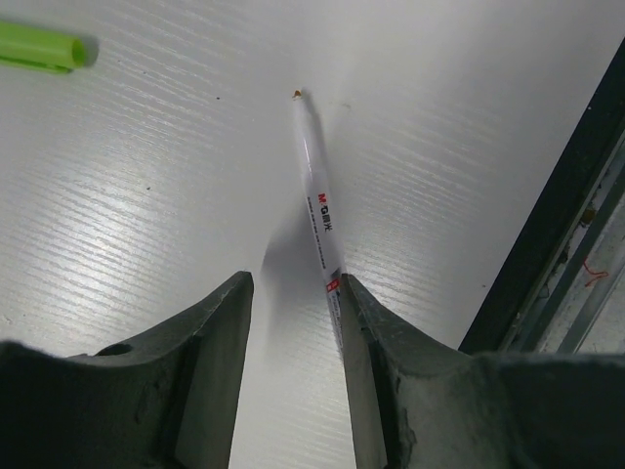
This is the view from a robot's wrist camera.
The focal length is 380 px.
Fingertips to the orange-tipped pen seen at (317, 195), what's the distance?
About 3.7 centimetres.
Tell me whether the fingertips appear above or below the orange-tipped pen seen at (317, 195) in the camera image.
Below.
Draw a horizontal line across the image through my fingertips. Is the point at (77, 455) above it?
No.
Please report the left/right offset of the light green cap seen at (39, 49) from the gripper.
Left by 9.9 centimetres.
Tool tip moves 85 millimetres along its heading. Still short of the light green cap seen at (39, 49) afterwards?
No.
